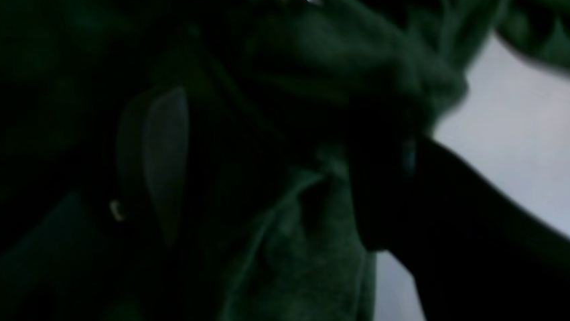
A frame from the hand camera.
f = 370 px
The z-distance from the camera to the spot at pixel [15, 65] is 169 mm.
Seen from the camera, of the spot at pixel [500, 53] and the spot at pixel [45, 80] the further one is the spot at pixel [500, 53].
The estimated depth of the spot at pixel [545, 147] from the camera is 194 mm.
Straight-line distance, the spot at pixel [562, 167] to the spot at pixel [505, 127]: 33 mm.
